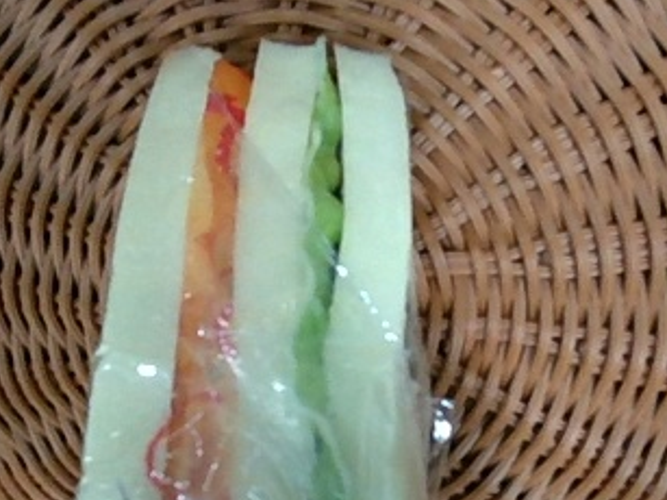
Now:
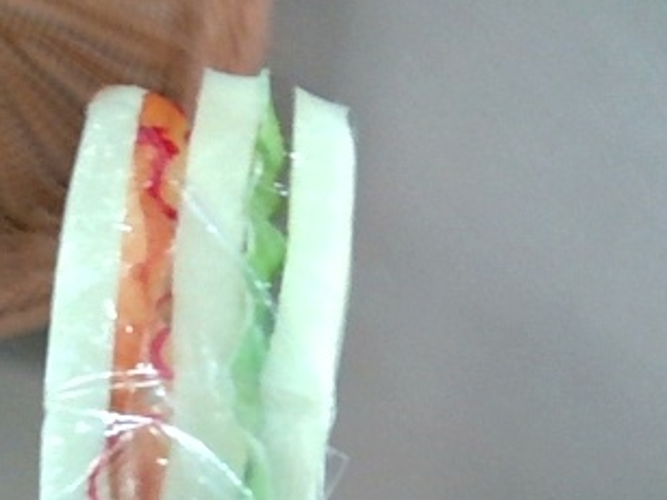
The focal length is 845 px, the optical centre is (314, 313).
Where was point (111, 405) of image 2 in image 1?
moved
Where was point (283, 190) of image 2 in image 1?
moved
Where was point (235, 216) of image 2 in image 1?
moved
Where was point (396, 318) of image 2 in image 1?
out of view
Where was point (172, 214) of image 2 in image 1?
moved
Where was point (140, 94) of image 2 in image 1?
moved
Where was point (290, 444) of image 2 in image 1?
moved
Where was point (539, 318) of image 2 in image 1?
out of view
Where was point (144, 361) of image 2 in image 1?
moved
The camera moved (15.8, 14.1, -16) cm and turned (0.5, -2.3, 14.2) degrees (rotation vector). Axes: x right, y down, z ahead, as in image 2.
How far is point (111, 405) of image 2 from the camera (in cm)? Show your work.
Match in image 1: it moved, so can't triangulate
Estimated depth ≈ 11.2 cm
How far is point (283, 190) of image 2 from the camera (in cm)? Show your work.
Match in image 1: it moved, so can't triangulate
Estimated depth ≈ 13.4 cm
